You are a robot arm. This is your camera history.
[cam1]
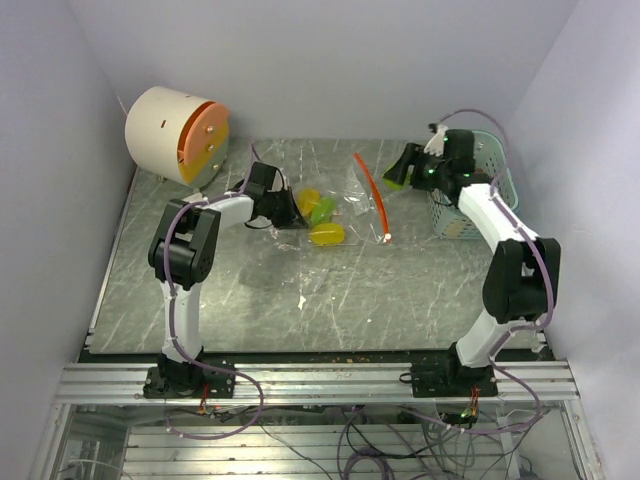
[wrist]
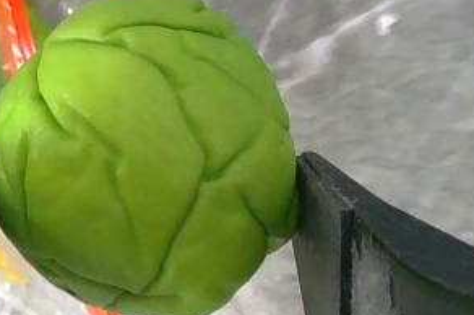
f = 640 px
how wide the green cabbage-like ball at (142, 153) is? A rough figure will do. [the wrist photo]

6cm

